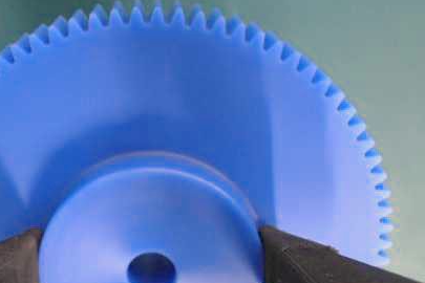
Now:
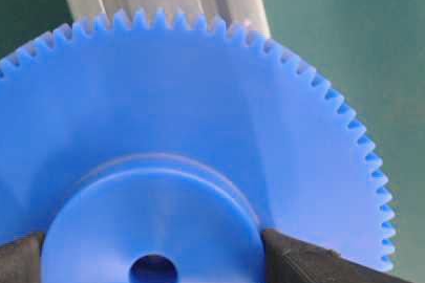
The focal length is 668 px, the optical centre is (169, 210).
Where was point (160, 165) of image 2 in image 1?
moved
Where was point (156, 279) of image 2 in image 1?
moved
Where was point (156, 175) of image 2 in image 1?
moved
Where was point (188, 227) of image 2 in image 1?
moved
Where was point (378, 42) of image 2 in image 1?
out of view
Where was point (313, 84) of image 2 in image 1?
moved
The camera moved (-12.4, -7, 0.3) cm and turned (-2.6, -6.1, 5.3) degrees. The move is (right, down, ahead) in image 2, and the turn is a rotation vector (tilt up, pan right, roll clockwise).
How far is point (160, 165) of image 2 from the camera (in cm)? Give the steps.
In image 1: it moved, so can't triangulate
Estimated depth ≈ 15.1 cm
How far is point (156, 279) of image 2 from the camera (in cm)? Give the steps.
In image 1: it moved, so can't triangulate
Estimated depth ≈ 16.2 cm
